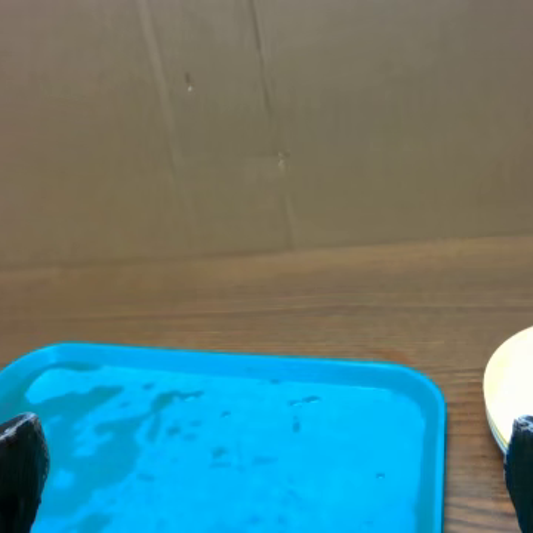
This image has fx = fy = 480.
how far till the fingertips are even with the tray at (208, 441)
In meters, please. about 0.195 m
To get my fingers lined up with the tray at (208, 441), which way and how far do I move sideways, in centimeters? 5.0 cm to the left
